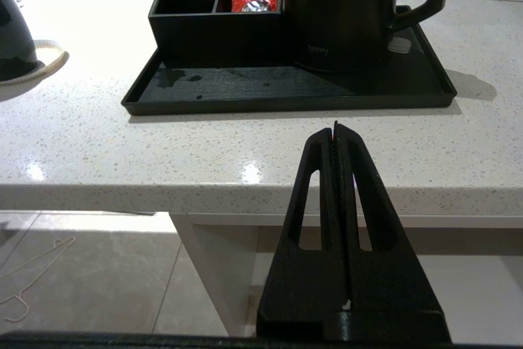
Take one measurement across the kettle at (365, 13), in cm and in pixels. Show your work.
Real size ≈ 16.4 cm
Opposite edges: (283, 13), (436, 13)
Apparent size = 436 − 283 = 153 px
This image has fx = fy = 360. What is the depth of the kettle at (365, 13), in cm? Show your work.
Distance from the camera = focal length × real size ÷ apparent size = 360 × 16.4 ÷ 153 = 38.6 cm
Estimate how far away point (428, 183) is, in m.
0.285
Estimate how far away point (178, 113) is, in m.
0.357
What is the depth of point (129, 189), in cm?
29.2
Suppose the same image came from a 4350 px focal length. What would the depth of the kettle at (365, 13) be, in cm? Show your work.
Distance from the camera = focal length × real size ÷ apparent size = 4350 × 16.4 ÷ 153 = 466.3 cm
